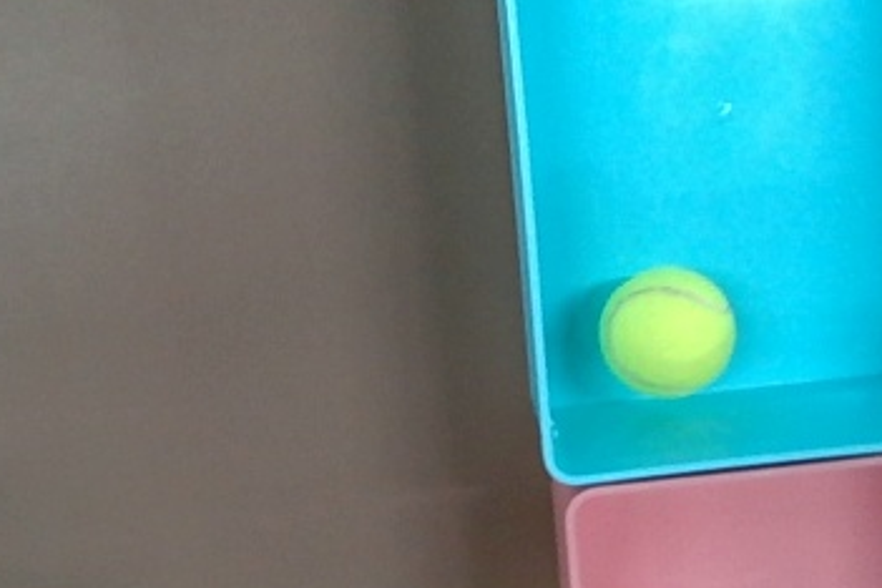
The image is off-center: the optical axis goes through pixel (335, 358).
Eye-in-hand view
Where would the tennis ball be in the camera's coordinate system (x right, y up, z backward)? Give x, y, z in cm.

16.1, 1.7, -47.2

